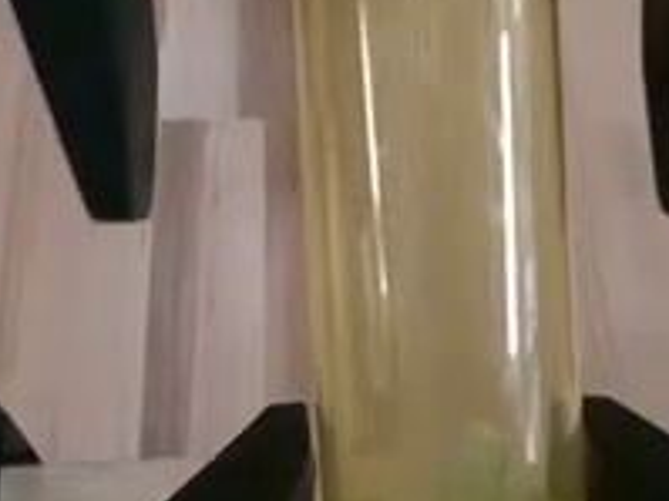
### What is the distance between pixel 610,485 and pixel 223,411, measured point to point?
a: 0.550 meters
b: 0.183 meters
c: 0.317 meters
c

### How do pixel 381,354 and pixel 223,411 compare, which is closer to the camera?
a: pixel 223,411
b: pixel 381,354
b

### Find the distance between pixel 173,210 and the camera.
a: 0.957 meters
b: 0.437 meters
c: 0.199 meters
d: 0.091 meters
b

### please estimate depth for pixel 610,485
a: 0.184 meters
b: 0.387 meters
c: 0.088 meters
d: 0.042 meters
c

